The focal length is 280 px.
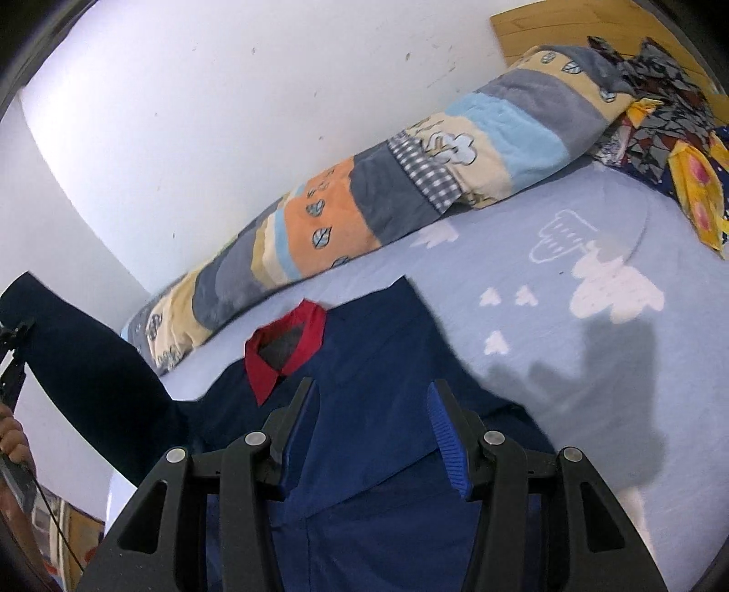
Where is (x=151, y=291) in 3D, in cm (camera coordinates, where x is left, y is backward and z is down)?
(101.4, -101.3, -8.9)

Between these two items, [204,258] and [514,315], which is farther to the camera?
[204,258]

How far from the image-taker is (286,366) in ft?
1.255

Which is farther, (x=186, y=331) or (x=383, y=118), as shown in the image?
(x=383, y=118)

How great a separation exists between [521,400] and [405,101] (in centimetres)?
95.1

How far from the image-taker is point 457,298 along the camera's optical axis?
0.334 metres

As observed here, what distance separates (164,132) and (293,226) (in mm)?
757

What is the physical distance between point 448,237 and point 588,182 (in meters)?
0.284

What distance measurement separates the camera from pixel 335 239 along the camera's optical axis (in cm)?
48.8

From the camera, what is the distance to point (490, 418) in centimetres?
20.1

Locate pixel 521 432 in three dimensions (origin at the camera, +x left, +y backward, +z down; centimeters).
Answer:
(-11.9, -18.2, 9.6)

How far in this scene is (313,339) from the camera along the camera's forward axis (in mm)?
386

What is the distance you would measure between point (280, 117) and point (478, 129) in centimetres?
65.9

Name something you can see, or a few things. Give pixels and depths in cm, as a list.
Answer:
- white wall (205, 114): 65.0 cm
- navy shirt (378, 387): 26.6 cm
- red collar (292, 346): 40.9 cm
- light blue bed sheet (570, 374): 20.1 cm
- long patchwork bolster (387, 187): 44.6 cm

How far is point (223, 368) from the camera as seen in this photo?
50.9 cm

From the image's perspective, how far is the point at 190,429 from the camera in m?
0.368

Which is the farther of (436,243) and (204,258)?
(204,258)

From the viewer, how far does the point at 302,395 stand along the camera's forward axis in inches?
3.92
